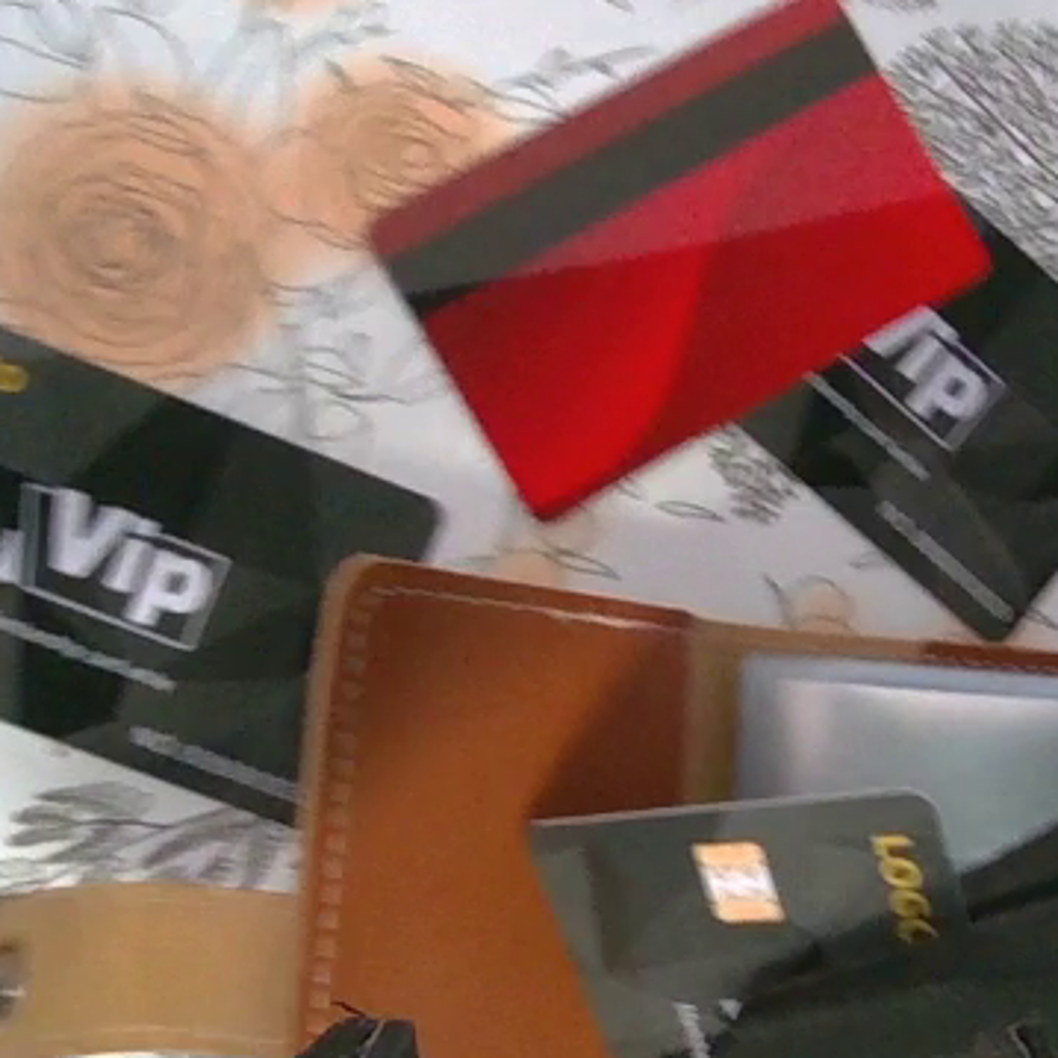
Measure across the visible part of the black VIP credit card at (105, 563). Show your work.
True size ≈ 5.3 cm
Edges: (38, 733), (172, 399)
Apparent size = √((172 - 38)² + (733 - 399)²) = 360 px
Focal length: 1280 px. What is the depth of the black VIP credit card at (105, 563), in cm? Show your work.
Distance = focal length × true size / apparent size = 1280 × 5.3 / 360 = 18.8 cm
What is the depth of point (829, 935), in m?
0.154
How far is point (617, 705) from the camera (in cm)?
17.5
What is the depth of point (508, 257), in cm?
19.7
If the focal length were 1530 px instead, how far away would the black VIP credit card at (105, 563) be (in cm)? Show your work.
Distance = focal length × true size / apparent size = 1530 × 5.3 / 360 = 22.5 cm
